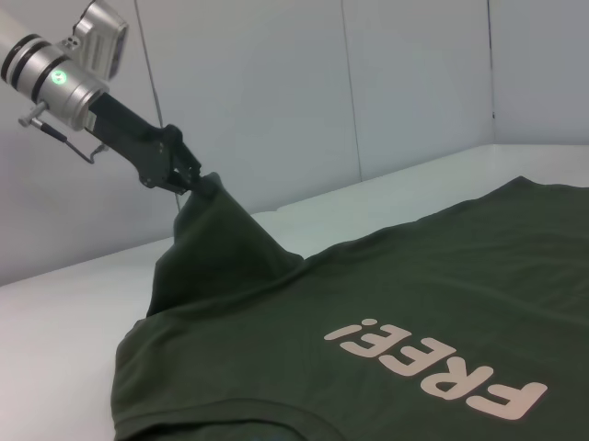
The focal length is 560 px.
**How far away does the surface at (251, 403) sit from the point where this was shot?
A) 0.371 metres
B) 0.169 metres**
A

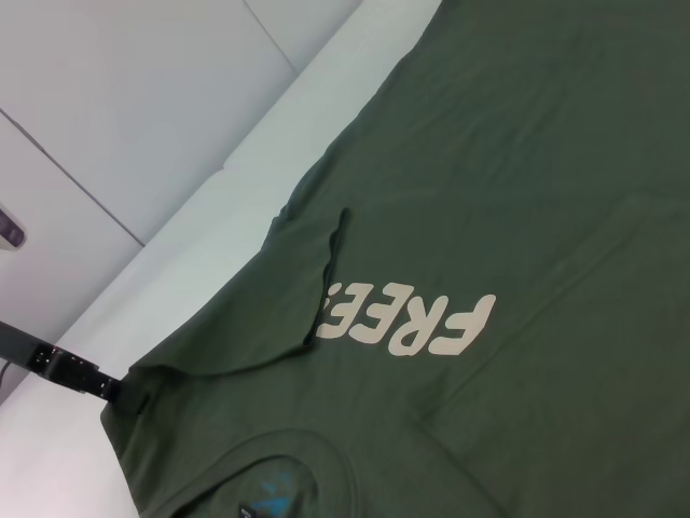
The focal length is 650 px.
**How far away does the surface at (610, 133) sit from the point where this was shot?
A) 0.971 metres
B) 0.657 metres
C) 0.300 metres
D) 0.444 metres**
D

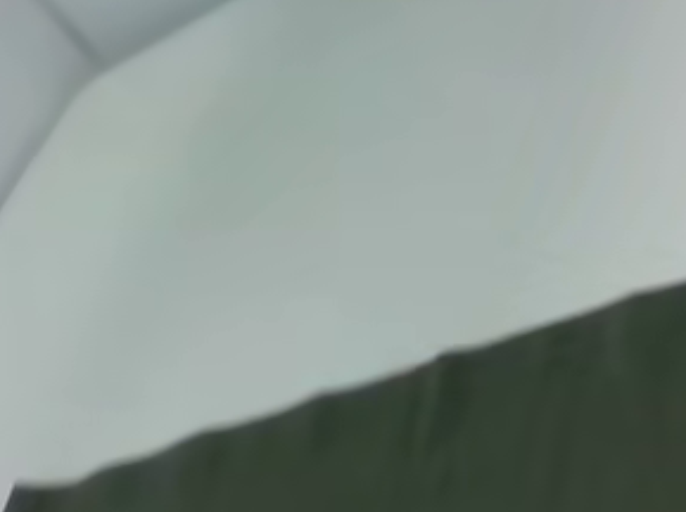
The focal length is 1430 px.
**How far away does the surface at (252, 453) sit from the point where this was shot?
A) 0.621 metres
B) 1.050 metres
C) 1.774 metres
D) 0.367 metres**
A

